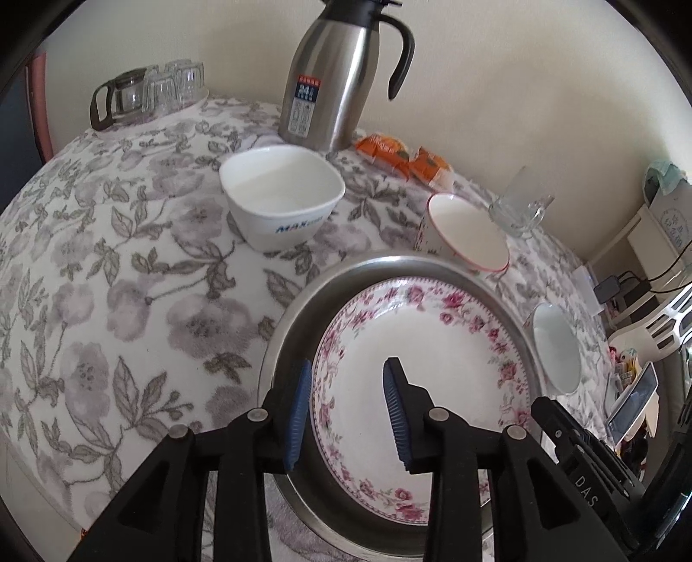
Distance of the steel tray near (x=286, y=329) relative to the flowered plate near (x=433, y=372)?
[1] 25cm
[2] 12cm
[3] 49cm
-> [2]
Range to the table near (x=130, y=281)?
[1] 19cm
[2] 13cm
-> [1]
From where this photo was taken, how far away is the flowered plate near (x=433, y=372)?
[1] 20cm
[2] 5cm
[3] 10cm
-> [1]
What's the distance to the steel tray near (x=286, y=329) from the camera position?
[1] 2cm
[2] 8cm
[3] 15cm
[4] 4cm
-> [3]
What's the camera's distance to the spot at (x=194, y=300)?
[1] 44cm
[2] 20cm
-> [2]
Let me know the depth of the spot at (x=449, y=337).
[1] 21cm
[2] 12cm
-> [1]
